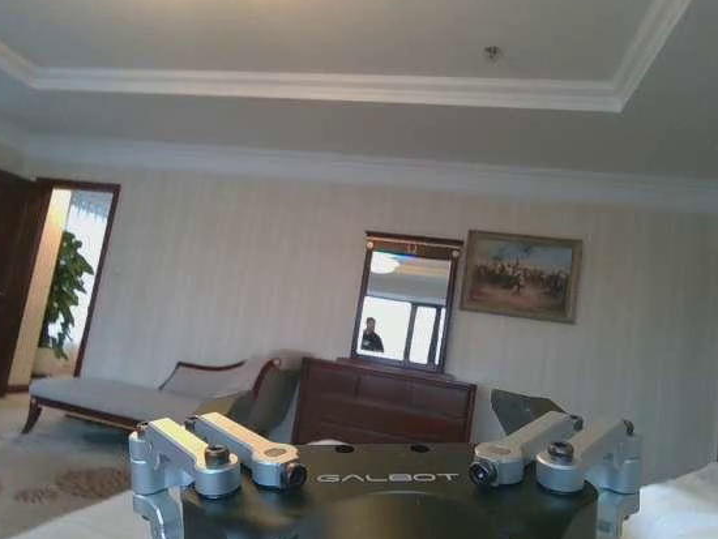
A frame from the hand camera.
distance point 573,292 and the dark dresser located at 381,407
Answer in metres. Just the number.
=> 1.57
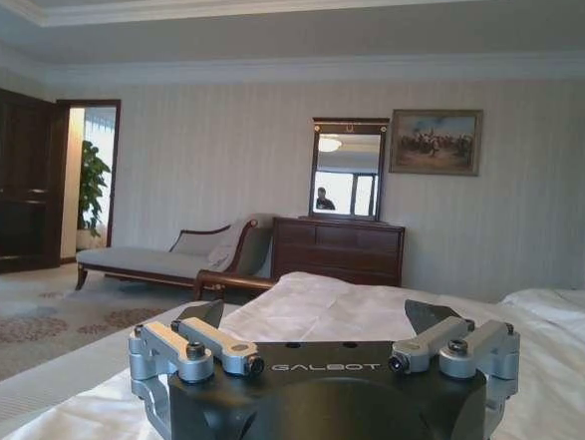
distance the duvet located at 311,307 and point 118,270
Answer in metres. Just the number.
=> 2.91
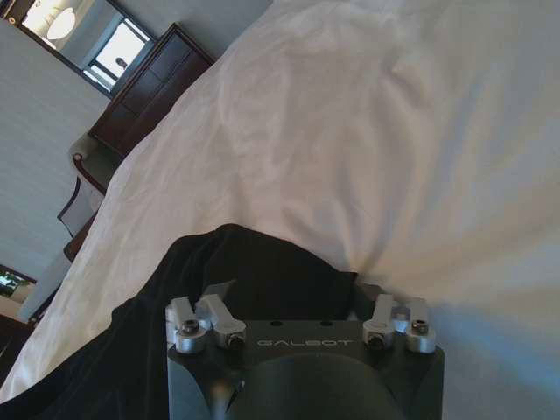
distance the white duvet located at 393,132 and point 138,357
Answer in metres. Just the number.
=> 0.28
